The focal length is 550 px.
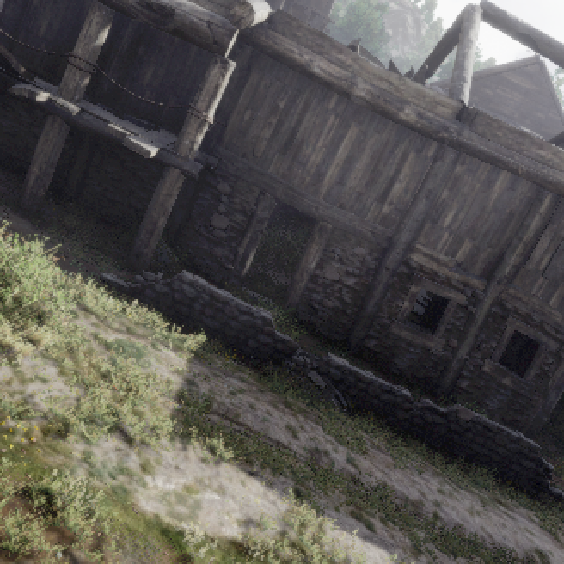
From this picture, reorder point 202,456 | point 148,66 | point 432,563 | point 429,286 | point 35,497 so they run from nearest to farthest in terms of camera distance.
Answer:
point 35,497
point 202,456
point 432,563
point 148,66
point 429,286

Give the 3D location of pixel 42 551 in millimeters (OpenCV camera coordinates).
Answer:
(-1794, 2009, 3738)

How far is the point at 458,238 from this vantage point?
13.0 meters

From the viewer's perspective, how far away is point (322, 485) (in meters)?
6.61

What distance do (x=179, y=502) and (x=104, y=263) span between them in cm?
593

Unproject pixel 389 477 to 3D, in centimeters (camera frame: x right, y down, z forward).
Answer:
(155, 288, 791)

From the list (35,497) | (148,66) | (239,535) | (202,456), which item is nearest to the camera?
(35,497)

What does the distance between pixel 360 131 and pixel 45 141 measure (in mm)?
6477

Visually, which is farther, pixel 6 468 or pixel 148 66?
pixel 148 66

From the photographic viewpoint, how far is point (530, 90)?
100ft

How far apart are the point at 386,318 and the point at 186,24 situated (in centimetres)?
745

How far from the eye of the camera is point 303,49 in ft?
39.9

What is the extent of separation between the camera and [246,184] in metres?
12.7

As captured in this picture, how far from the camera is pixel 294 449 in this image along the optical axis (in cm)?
727

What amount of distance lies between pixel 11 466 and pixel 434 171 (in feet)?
34.9

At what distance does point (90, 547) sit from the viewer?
4150 millimetres

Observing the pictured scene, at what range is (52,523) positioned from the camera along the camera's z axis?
415 centimetres

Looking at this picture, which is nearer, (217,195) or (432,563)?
(432,563)

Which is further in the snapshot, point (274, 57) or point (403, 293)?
point (403, 293)

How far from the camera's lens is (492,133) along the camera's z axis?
1258cm

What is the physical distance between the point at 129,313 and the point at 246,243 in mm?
4884

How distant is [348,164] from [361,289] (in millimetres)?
2812

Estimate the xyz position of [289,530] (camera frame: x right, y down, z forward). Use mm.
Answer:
(73, 2633, 5545)
